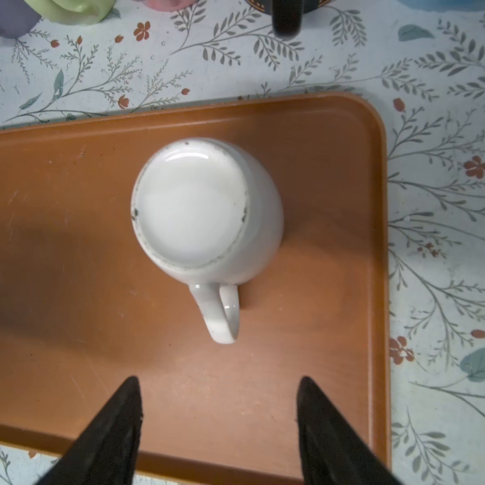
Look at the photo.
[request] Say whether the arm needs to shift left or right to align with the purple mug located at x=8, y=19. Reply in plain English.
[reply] Looks like left.
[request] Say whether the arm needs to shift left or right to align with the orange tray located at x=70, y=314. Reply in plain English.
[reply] Looks like left.
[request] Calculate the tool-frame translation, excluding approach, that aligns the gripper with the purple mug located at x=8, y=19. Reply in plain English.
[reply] Move 19.0cm to the left and 14.3cm up.
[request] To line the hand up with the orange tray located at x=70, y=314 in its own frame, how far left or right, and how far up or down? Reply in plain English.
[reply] Shift 13.1cm to the left and 8.0cm down.
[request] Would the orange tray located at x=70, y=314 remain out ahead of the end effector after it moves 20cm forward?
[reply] no
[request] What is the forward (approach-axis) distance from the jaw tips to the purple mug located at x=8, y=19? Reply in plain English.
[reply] I'd say 24.7cm.
